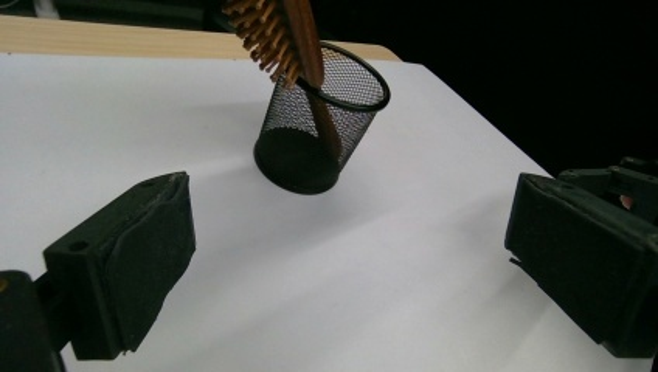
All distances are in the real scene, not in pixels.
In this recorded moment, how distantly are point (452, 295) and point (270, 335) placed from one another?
6.38 inches

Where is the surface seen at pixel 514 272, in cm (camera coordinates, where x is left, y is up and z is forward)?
(-18.8, -8.7, 33.9)

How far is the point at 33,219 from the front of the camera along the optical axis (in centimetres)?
19.6

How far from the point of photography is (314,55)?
0.20 m

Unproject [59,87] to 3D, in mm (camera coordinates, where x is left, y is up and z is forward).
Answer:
(218, 80, 270)

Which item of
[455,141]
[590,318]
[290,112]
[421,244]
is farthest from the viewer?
[455,141]

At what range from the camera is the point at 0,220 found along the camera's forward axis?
18.9 centimetres

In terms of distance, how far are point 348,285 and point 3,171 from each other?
0.775 feet

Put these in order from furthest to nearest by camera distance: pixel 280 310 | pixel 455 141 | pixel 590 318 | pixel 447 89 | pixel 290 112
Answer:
1. pixel 447 89
2. pixel 455 141
3. pixel 290 112
4. pixel 280 310
5. pixel 590 318

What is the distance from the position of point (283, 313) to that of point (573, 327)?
28.6 centimetres

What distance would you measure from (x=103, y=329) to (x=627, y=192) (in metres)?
0.36

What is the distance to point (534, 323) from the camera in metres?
0.30

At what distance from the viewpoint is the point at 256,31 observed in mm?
182

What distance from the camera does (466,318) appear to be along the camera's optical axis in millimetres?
276

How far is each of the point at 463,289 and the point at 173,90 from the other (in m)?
0.33

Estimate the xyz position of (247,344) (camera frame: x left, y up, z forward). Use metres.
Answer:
(0.048, -0.093, 0.197)

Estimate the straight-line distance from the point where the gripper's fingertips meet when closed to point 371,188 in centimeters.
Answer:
23.0

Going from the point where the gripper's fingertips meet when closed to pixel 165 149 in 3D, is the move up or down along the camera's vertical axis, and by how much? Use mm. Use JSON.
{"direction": "up", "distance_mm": 31}

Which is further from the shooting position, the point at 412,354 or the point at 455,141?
the point at 455,141

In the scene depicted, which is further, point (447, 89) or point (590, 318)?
point (447, 89)

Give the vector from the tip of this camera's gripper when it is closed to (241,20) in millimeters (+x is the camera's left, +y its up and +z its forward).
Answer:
(57, 90, 68)

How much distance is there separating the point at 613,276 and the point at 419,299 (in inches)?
8.56

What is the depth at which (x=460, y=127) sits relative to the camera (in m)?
0.52

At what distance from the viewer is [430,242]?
32.0cm

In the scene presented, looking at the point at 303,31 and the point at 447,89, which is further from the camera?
the point at 447,89

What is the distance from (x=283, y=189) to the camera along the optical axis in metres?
0.29

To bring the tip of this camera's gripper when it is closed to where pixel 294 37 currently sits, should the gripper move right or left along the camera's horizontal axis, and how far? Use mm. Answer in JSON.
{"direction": "left", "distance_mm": 29}
